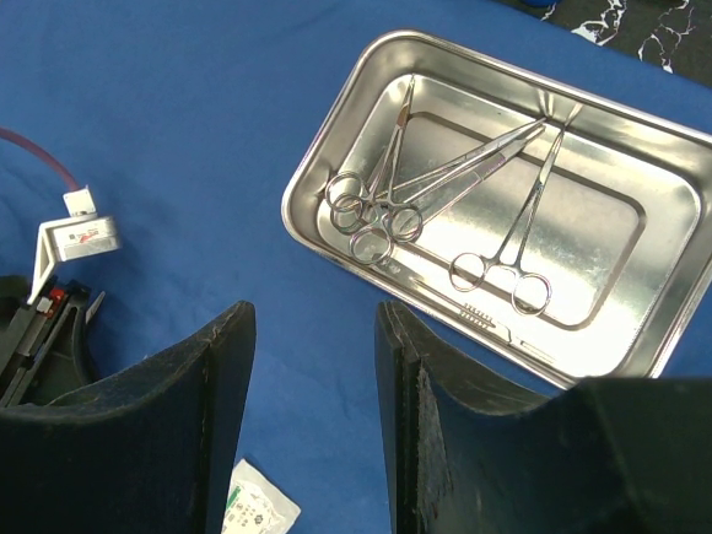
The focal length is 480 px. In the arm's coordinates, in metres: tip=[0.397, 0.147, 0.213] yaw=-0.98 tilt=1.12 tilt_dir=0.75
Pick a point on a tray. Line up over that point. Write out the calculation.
Tray: pixel (629, 241)
Where the gripper would land: (404, 335)
Error right in the image: about 0.143 m
Error up in the image: about 0.056 m
Image right, in the arm's axes = (cos(yaw), sin(yaw)) = (cos(-0.98), sin(-0.98)) = (0.557, -0.830)
Image up, in the arm's axes = (-sin(yaw), cos(yaw)) = (0.830, 0.557)
Move = error right * image right + error up * image up = 0.143 * (0.557, -0.830) + 0.056 * (0.830, 0.557) = (0.126, -0.087) m
Goal = tip + move = (0.397, 0.147) + (0.126, -0.087) = (0.523, 0.060) m
Length of the move = sqrt(0.126^2 + (-0.087)^2) = 0.153 m
Lined up to begin with (within 0.02 m)? 0.153 >= 0.02, so no
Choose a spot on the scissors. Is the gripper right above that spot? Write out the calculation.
Scissors: pixel (463, 284)
Where the gripper would land: (404, 335)
Error right in the image: about 0.040 m
Error up in the image: about 0.033 m
Image right, in the arm's axes = (cos(yaw), sin(yaw)) = (cos(-0.98), sin(-0.98)) = (0.557, -0.830)
Image up, in the arm's axes = (-sin(yaw), cos(yaw)) = (0.830, 0.557)
Move = error right * image right + error up * image up = 0.040 * (0.557, -0.830) + 0.033 * (0.830, 0.557) = (0.050, -0.015) m
Goal = tip + move = (0.397, 0.147) + (0.050, -0.015) = (0.447, 0.132) m
Length of the move = sqrt(0.050^2 + (-0.015)^2) = 0.052 m
Lined up (within 0.02 m)? 0.052 >= 0.02, so no
